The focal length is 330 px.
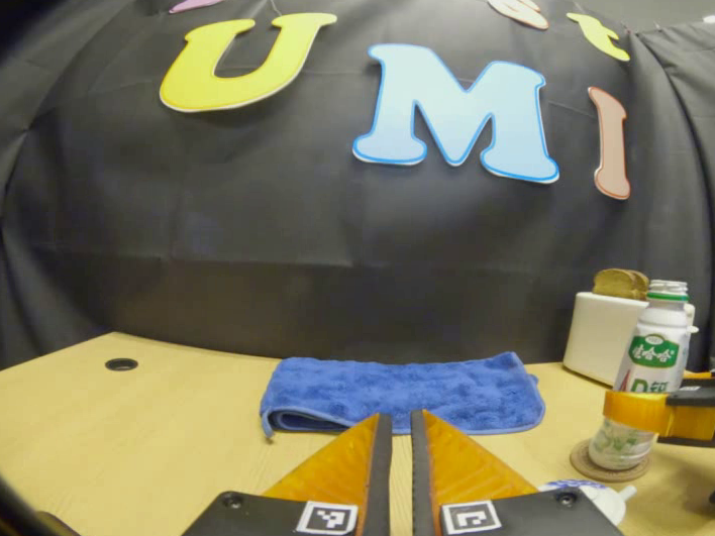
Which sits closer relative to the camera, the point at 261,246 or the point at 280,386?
the point at 280,386

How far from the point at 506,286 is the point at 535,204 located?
19.1 centimetres

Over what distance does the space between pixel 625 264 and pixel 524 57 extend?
0.604 meters

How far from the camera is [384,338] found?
580 millimetres

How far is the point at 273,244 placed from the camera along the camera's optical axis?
0.573m

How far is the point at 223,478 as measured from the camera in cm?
22.3

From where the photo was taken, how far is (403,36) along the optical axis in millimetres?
545

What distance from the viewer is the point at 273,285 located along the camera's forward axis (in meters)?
0.579

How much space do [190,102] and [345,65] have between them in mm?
323

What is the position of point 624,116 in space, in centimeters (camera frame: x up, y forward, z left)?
(44.9, 52.1, -64.4)

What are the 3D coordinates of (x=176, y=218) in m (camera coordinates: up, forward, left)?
(0.110, 0.563, 0.358)

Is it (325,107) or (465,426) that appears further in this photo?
(325,107)

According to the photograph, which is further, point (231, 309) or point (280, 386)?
point (231, 309)

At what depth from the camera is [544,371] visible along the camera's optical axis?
0.532m

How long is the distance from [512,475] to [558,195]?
636 millimetres

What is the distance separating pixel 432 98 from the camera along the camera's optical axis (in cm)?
54.9

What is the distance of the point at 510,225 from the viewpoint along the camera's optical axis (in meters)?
0.556

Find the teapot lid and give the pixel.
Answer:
(592,496)
